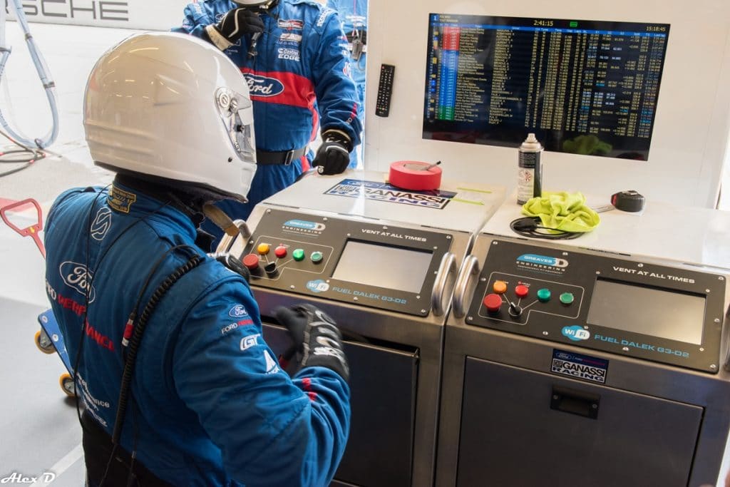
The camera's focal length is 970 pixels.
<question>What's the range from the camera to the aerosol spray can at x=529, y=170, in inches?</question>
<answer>It's 97.2 in away.</answer>
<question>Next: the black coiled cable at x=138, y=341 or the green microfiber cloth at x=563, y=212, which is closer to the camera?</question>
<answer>The nearer one is the black coiled cable.</answer>
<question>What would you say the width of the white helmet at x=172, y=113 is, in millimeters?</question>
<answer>Around 267 mm, I'd say.</answer>
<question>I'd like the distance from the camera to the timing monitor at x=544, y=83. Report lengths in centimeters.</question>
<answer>I'd estimate 283.0 cm.</answer>
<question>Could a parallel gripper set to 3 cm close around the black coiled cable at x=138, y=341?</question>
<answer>yes</answer>
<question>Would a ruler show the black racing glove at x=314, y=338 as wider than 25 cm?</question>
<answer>no</answer>
